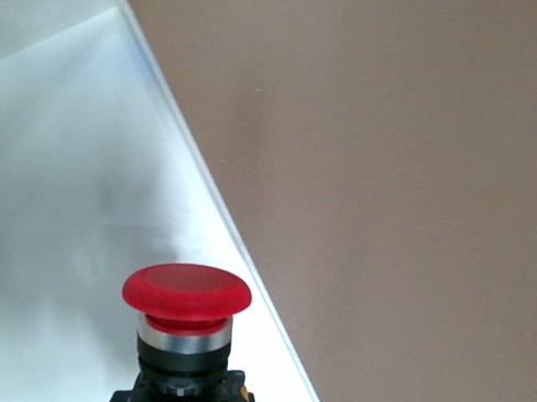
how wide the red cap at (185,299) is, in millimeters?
About 39 millimetres across.
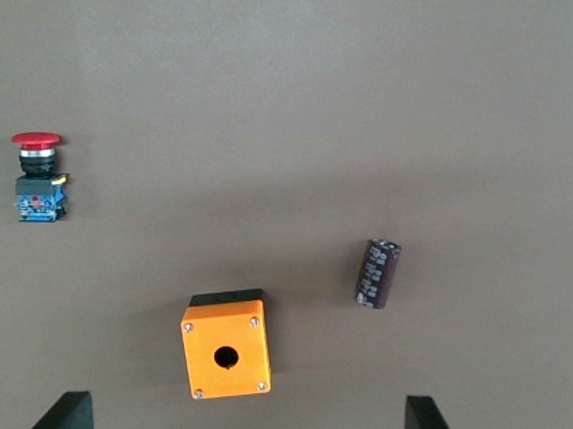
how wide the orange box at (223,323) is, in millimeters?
About 72 millimetres across.
